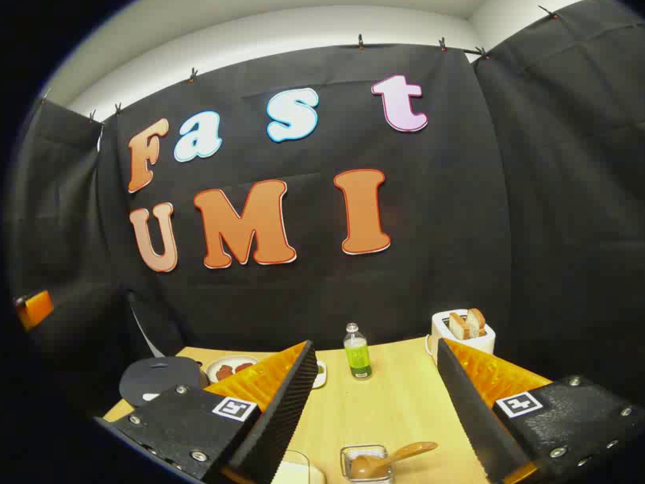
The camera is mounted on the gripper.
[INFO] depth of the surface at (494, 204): 30 inches
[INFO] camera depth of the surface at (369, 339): 35 inches
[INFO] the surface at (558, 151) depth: 19 inches
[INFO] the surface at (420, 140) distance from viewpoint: 30 inches
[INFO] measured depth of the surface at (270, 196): 33 inches
